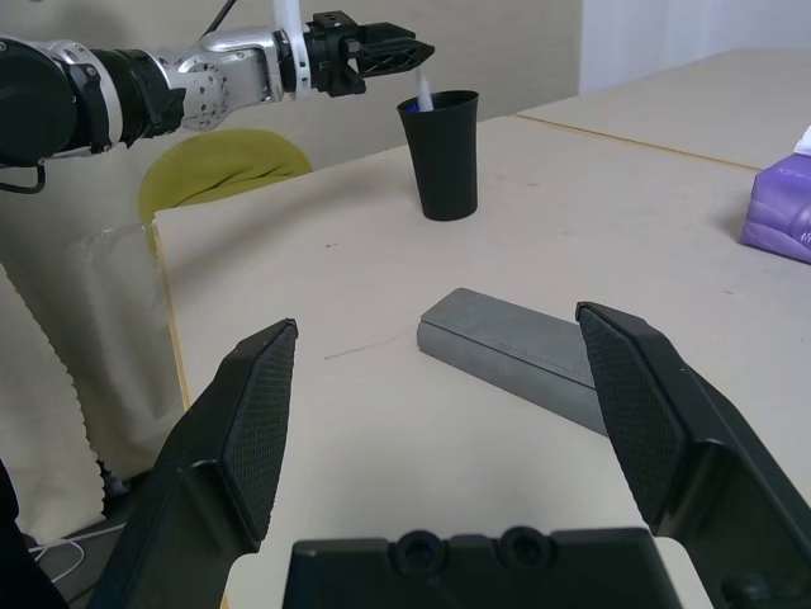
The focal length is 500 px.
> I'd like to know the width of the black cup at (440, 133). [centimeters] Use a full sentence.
The real-world width of the black cup at (440, 133) is close to 6.6 centimeters.
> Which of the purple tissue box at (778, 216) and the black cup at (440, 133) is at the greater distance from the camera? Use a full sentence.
In this photo, of the purple tissue box at (778, 216) and the black cup at (440, 133), the more distant one is the black cup.
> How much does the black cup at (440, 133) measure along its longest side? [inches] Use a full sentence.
The true length of the black cup at (440, 133), not its pixel size, is 5.2 inches.
